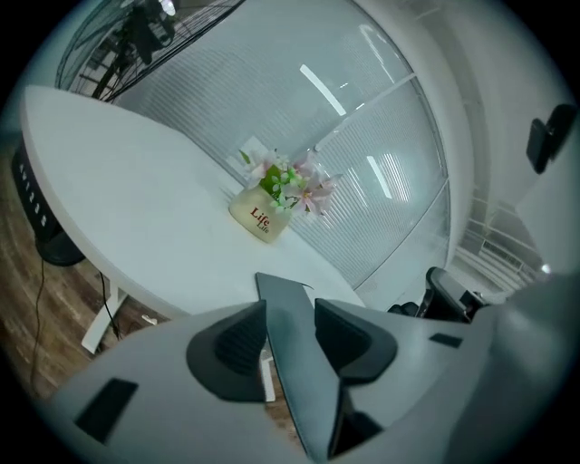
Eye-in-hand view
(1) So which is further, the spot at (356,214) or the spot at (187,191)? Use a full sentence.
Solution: Given the spot at (356,214) and the spot at (187,191), the farther one from the lens is the spot at (356,214).
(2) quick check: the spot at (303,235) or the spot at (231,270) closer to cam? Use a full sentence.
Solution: Between the spot at (303,235) and the spot at (231,270), the one closer to the camera is the spot at (231,270).
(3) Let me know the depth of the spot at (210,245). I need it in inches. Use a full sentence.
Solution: The image puts the spot at (210,245) at a depth of 5.9 inches.
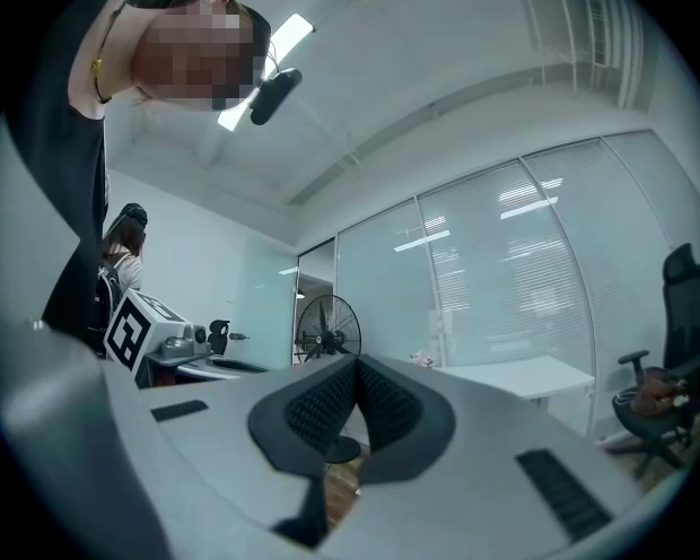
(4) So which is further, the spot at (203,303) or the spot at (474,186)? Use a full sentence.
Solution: Given the spot at (203,303) and the spot at (474,186), the farther one from the lens is the spot at (203,303).
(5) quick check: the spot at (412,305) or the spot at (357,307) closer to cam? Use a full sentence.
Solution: Between the spot at (412,305) and the spot at (357,307), the one closer to the camera is the spot at (412,305).
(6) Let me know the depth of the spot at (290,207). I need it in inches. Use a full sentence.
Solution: The image puts the spot at (290,207) at a depth of 112.2 inches.
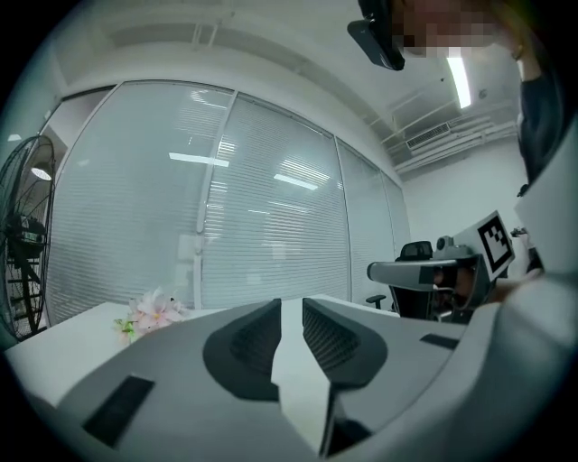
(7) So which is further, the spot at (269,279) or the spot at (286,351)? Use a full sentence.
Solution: Given the spot at (269,279) and the spot at (286,351), the farther one from the lens is the spot at (269,279).
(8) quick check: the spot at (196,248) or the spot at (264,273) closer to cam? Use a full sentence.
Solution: Between the spot at (196,248) and the spot at (264,273), the one closer to the camera is the spot at (196,248).
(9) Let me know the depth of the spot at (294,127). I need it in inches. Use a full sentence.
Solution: The image puts the spot at (294,127) at a depth of 40.9 inches.
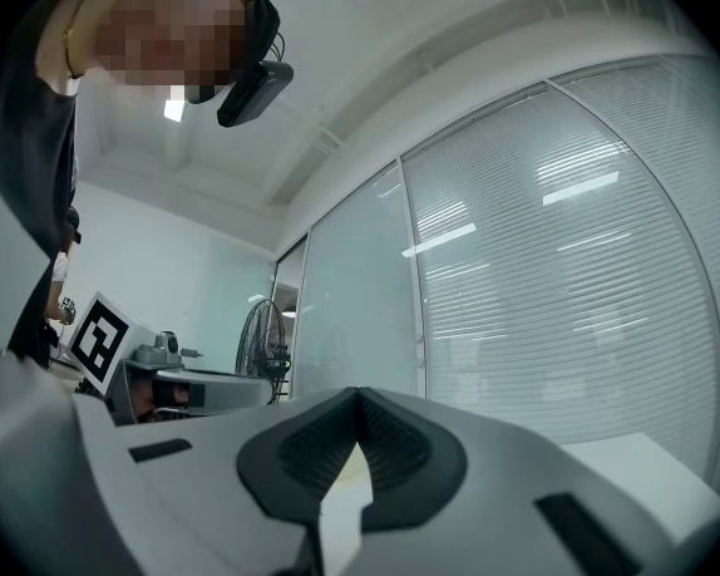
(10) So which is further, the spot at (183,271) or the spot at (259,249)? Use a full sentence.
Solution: Given the spot at (183,271) and the spot at (259,249), the farther one from the lens is the spot at (259,249).
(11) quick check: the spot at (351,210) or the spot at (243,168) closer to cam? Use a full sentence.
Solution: Between the spot at (351,210) and the spot at (243,168), the one closer to the camera is the spot at (351,210).
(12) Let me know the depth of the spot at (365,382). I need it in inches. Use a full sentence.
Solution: The image puts the spot at (365,382) at a depth of 33.7 inches.
